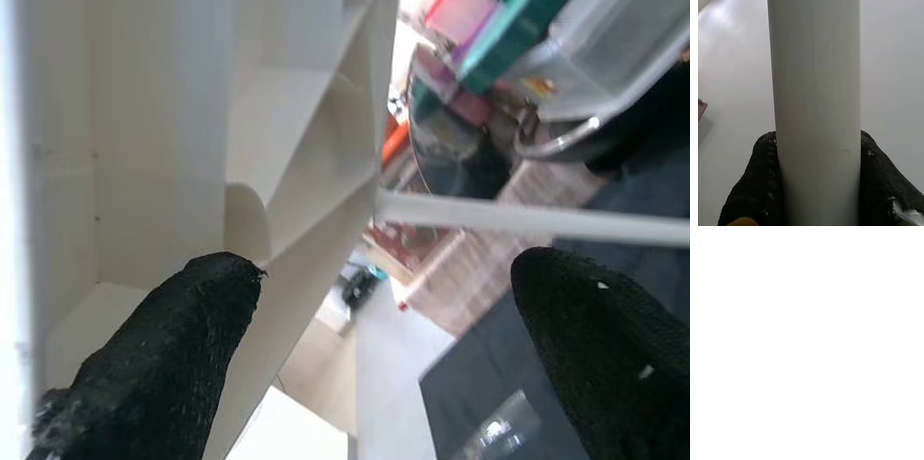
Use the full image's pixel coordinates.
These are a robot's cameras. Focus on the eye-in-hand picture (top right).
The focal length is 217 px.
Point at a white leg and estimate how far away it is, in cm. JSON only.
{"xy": [815, 107], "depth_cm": 6.1}
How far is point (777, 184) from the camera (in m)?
0.07
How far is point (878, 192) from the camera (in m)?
0.06
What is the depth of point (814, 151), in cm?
6.3
